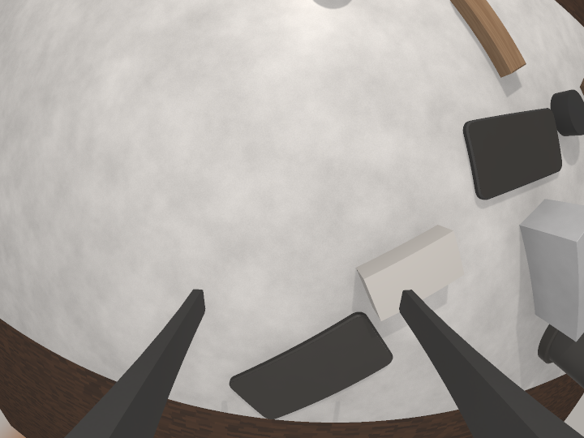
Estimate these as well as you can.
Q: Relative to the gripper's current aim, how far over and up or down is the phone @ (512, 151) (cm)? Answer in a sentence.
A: Move 21.0 cm right and 8.3 cm up.
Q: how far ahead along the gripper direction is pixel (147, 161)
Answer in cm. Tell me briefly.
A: 10.8 cm ahead.
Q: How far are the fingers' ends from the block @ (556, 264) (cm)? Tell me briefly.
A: approx 26.1 cm
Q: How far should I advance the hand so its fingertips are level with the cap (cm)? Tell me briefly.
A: 7.7 cm in the pointing direction.
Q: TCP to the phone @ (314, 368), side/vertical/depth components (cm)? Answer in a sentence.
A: The move is 1.7 cm right, 12.7 cm down and 8.6 cm forward.
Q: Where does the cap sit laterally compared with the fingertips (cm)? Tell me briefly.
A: 30.2 cm right.
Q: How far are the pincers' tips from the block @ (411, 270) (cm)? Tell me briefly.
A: Roughly 11.7 cm.
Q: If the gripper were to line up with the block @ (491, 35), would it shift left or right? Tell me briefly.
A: From what I can see, right.
